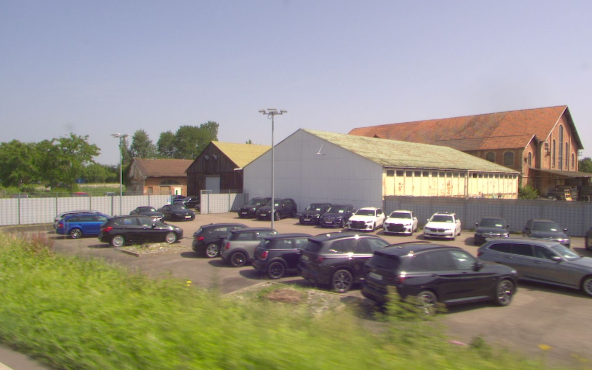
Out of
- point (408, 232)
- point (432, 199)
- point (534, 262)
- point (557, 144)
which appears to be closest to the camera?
point (534, 262)

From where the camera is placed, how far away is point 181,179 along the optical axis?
2661 inches

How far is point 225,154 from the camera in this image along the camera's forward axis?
2037 inches

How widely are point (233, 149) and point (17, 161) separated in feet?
94.0

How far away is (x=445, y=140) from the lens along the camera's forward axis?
69.0 meters

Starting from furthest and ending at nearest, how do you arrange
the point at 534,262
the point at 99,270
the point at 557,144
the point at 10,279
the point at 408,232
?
the point at 557,144 → the point at 408,232 → the point at 534,262 → the point at 99,270 → the point at 10,279

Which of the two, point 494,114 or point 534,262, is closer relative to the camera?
point 534,262

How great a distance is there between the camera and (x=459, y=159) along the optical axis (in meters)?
48.9

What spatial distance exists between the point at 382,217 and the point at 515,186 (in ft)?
98.3

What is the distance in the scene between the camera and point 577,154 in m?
67.3

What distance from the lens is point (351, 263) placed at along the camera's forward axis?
41.7 feet

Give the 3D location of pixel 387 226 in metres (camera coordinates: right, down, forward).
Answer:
(6.00, 2.62, 26.56)

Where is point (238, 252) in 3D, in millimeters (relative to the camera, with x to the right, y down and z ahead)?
(-2285, 2587, 16688)

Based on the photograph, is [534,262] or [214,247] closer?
[534,262]

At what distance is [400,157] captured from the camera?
1548 inches

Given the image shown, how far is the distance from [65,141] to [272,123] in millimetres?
51789

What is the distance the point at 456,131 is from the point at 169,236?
5954 centimetres

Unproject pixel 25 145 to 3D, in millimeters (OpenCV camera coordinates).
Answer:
(-36080, -5068, 57603)

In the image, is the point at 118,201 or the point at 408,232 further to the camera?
the point at 118,201

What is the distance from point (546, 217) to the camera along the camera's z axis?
87.7 feet

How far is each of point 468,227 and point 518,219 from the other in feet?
11.3

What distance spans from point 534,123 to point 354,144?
37.7m

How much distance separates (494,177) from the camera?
47.0 meters
